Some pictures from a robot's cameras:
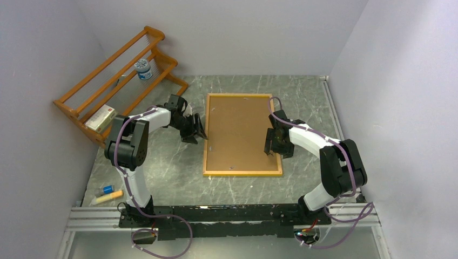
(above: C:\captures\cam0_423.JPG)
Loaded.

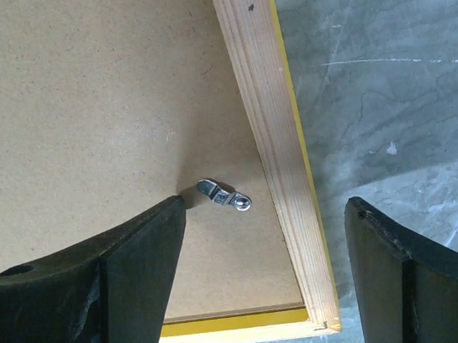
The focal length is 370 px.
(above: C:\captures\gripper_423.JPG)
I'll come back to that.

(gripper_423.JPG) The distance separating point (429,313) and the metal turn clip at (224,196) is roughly 0.102 m.
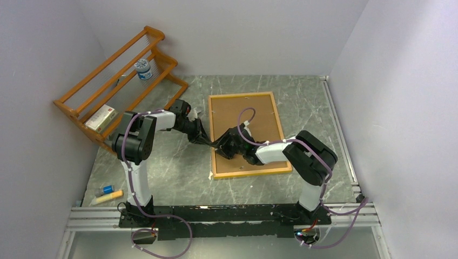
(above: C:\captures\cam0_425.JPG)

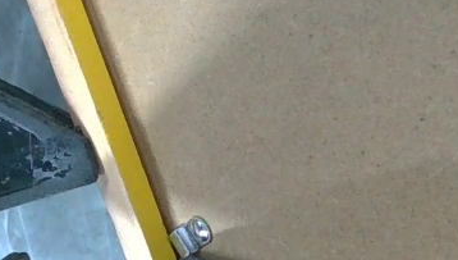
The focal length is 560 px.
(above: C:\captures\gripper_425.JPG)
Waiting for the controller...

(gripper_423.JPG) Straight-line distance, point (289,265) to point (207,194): 0.056 m.
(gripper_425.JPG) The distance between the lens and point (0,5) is 0.203 m.
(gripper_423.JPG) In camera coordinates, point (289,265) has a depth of 0.176 m.
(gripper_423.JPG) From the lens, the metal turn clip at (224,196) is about 0.155 m away.
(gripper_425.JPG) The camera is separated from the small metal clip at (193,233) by 0.146 m.
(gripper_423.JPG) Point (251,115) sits 0.129 m from the camera.
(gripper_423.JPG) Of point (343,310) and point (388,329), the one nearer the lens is point (388,329).
